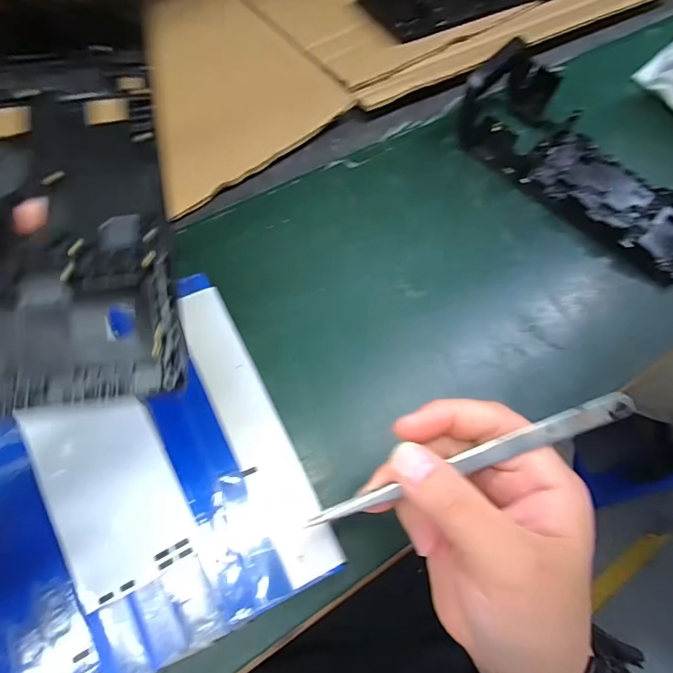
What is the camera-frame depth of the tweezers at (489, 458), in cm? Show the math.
Edge pixels: (306, 524), (632, 401)
Physical size parallel to the image plane ~ 13.8 cm
Size in pixels = sqrt((632 - 306)**2 + (524 - 401)**2) = 348 px
Focal length ~ 420 px
Depth = focal length * physical size / size in pixels = 420 * 13.8 / 348 = 16.7 cm
